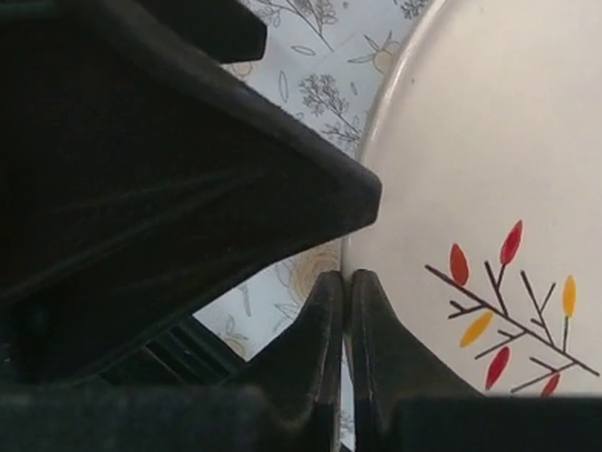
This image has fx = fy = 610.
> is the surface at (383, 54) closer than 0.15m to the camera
No.
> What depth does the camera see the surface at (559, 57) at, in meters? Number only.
0.157
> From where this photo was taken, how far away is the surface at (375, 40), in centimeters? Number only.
25.9
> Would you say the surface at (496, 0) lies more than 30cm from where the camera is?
No.
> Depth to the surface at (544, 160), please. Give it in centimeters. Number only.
16.6
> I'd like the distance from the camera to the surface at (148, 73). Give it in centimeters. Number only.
8.6
